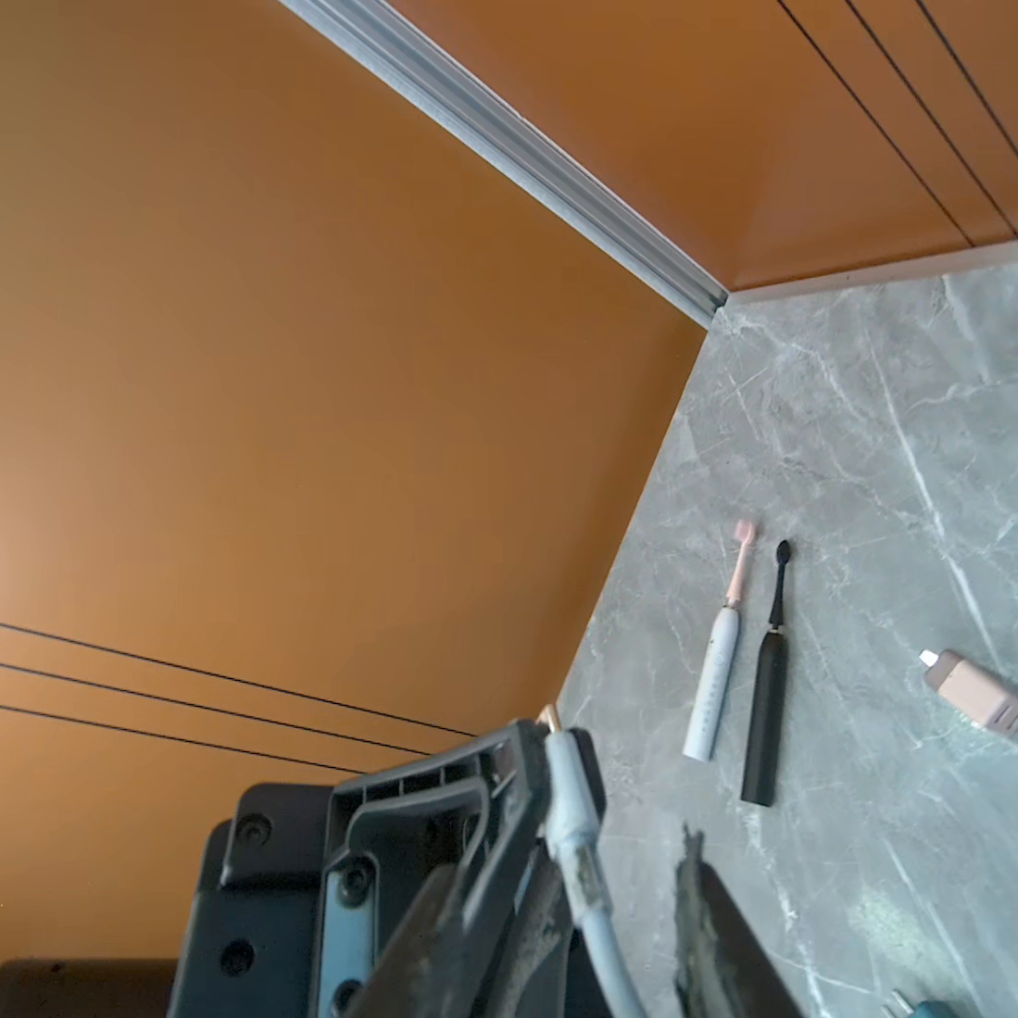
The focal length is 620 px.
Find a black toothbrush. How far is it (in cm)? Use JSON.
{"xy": [773, 650], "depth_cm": 53.8}
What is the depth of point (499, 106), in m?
0.66
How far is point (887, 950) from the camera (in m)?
0.41
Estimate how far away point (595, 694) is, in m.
0.75
